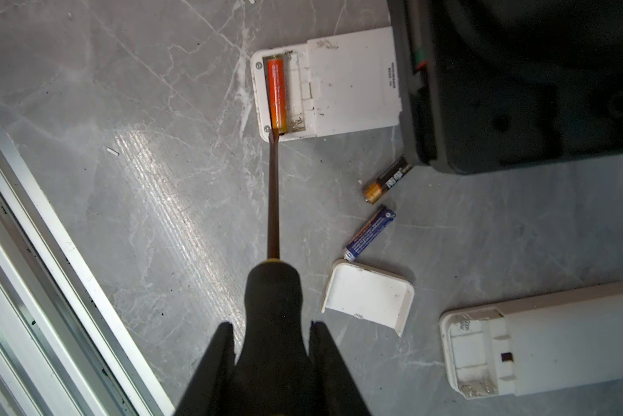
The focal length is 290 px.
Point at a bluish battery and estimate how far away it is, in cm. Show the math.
Location: (370, 234)
Edges: (343, 259), (390, 209)
Apparent size = √((390 - 343)² + (259 - 209)²) = 69 px
Physical size ≈ 4.4 cm
Depth = focal length × physical size / apparent size = 290 × 4.4 / 69 = 18.5 cm
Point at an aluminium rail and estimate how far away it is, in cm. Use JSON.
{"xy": [14, 234], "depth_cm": 23.1}
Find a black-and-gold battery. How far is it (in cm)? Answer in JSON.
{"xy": [387, 180], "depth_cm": 19.0}
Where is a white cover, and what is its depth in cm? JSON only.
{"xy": [367, 296], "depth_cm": 20.5}
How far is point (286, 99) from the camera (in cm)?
18.8
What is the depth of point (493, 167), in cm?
8.8
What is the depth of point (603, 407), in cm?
20.4
